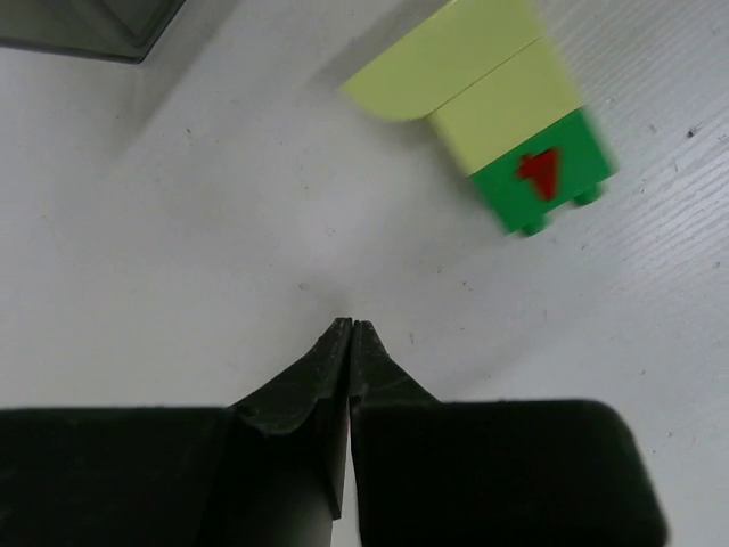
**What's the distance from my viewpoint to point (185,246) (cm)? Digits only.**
17.3

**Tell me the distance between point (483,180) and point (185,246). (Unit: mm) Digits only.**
116

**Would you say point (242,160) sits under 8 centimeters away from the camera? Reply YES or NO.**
NO

